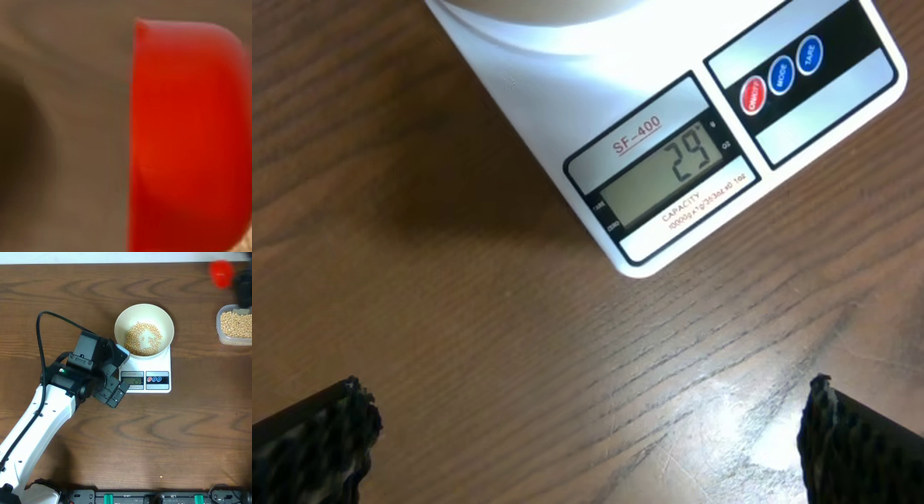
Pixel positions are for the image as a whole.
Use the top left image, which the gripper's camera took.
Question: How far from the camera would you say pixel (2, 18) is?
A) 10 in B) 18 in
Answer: B)

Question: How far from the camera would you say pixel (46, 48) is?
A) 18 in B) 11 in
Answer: A)

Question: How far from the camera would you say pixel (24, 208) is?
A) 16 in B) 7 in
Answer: A)

